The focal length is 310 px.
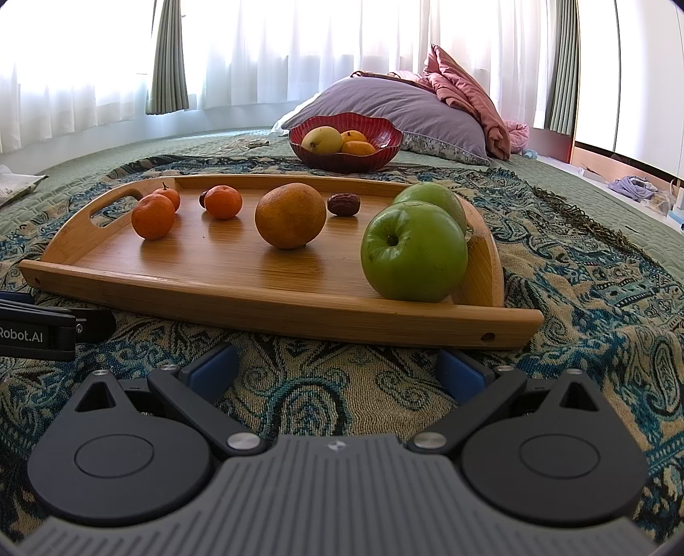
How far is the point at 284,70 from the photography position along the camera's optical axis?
1.437 meters

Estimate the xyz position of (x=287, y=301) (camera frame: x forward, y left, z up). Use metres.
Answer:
(0.148, 0.024, -0.013)

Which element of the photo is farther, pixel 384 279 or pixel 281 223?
pixel 281 223

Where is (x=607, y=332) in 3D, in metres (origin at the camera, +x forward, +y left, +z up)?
(0.156, -0.183, -0.041)

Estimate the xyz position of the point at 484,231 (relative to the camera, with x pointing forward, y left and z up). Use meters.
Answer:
(0.206, -0.102, 0.029)

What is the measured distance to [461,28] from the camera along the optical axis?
1204 mm

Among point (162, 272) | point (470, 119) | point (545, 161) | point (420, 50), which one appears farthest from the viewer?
point (420, 50)

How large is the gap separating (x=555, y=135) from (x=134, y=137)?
92.33 inches

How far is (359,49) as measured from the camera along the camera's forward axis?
1.342 metres

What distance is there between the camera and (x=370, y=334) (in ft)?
0.499

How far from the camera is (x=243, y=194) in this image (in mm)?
352

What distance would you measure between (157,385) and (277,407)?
0.207ft

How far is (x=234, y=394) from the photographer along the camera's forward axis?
126 millimetres

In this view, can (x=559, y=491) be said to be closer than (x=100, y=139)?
Yes

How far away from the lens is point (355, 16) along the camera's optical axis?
1255 mm

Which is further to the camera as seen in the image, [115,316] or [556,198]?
[556,198]

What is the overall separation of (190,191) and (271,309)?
11.42 inches

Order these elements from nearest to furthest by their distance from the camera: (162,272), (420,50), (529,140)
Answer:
(162,272), (420,50), (529,140)

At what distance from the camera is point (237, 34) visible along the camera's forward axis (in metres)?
1.323

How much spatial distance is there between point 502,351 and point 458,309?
0.039 m

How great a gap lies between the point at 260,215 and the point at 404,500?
200 millimetres

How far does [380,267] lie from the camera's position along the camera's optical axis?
0.512 feet

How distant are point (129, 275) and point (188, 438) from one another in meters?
0.140
